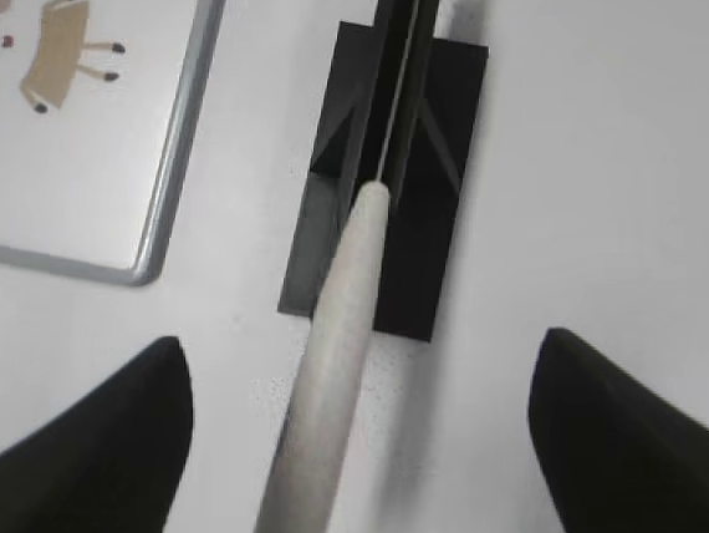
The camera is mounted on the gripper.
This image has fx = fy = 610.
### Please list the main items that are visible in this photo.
Pale-handled rod, black holder, decorated tray, gripper fingers

### the depth at the spot at pixel (x=324, y=106) (inches)?
12.3 inches

### Need depth of the black holder at pixel (x=391, y=168) from the camera. Use inches.
7.2 inches

### what is distance of the spot at pixel (x=572, y=260) to the camera
Use inches.
12.0 inches

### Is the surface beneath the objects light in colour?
Yes, the surface is light in colour.

### The handle at pixel (x=342, y=315) or the spot at pixel (x=419, y=440): which one is farther away from the camera?
the spot at pixel (x=419, y=440)

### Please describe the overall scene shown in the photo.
A thin rod with a pale, tapered handle lies along a black holder on a whitish surface. Part of a pale tray with a grey rim and a tan animal-like drawing appears at the upper left. Two dark, blurred gripper fingers are visible at the lower left and lower right.

